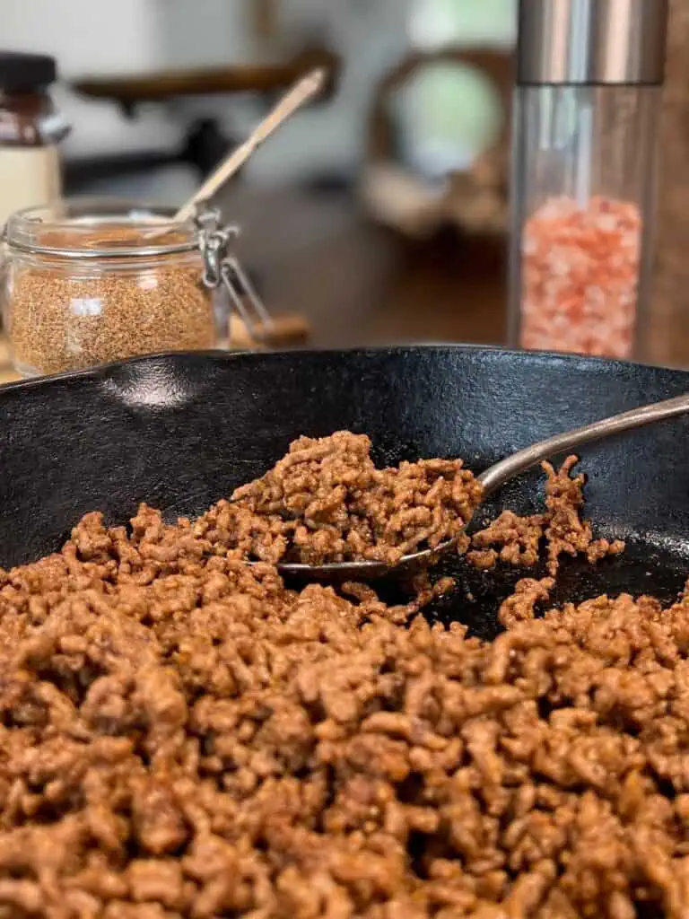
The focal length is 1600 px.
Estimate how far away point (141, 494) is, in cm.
56.4
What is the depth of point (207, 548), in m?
0.541
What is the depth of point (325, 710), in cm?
45.9
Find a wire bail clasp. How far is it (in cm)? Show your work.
Position in the image: (230, 273)
Endpoints: (199, 211), (263, 340)
Span in pixels = √((263 − 199)² + (340 − 211)²) = 144 px
Real span ≈ 5.5 cm
Distance = focal length × real span / span in pixels = 1600 × 5.5 / 144 = 61.1 cm
